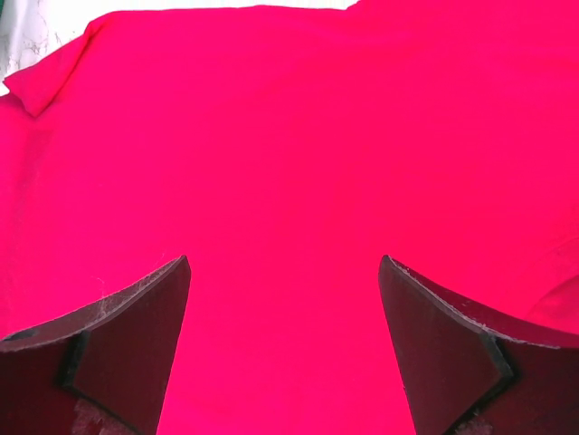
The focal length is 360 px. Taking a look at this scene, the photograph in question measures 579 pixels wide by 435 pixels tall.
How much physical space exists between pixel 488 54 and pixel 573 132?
7.4cm

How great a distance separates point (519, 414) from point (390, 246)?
194 mm

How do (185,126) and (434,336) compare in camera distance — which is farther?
(185,126)

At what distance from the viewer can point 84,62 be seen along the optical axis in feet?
1.277

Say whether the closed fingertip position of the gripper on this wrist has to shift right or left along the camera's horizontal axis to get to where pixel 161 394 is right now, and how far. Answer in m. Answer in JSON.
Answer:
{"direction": "left", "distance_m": 0.040}

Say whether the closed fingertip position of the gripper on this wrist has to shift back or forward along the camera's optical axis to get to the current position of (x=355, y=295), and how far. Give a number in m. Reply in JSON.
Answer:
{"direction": "forward", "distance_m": 0.111}

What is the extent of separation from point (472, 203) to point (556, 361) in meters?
0.203

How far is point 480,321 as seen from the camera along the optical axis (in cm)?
8.2

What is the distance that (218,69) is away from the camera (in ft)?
1.059

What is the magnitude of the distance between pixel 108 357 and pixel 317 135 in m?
0.232

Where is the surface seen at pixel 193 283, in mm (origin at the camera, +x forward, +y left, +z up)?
(314, 84, -58)

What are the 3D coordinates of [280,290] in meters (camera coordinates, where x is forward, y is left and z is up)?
(0.282, 0.006, -0.057)

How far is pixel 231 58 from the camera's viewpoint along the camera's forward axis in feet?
1.045

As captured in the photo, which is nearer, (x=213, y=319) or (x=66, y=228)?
(x=213, y=319)

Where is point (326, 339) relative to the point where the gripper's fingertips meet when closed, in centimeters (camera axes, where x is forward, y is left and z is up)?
(11.5, -3.1, -7.0)

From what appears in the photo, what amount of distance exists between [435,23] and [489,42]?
0.131ft

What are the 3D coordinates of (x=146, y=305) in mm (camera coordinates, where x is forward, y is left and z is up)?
(104, 42, -26)

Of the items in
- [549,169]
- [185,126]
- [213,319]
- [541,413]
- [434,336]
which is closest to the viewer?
[541,413]

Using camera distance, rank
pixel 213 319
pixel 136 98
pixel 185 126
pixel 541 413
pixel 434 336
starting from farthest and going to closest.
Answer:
pixel 136 98 > pixel 185 126 > pixel 213 319 > pixel 434 336 > pixel 541 413

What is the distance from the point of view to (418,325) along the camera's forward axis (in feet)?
0.349

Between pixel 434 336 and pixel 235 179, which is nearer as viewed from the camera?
pixel 434 336

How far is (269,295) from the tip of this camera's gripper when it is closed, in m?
0.143

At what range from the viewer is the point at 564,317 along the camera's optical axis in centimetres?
21.1

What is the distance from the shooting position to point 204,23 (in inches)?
13.13

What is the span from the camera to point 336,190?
0.273 m

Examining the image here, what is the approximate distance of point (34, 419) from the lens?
6.2 centimetres

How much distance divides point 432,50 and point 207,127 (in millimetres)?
195
